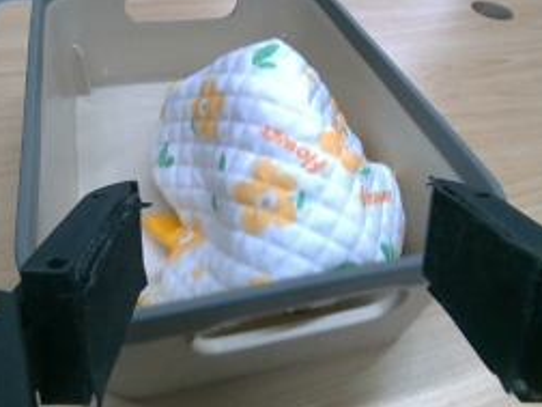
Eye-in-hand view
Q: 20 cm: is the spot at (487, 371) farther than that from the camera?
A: Yes.
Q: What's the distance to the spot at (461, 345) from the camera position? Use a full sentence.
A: Along the camera's viewing axis, the spot at (461, 345) is 25.5 cm out.
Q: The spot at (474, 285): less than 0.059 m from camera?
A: No.
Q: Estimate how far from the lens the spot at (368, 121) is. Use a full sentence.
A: The estimated depth of the spot at (368, 121) from the camera is 28.8 cm.
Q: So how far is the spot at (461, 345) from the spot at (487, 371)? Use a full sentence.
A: From the spot at (461, 345) to the spot at (487, 371) it is 1.6 cm.
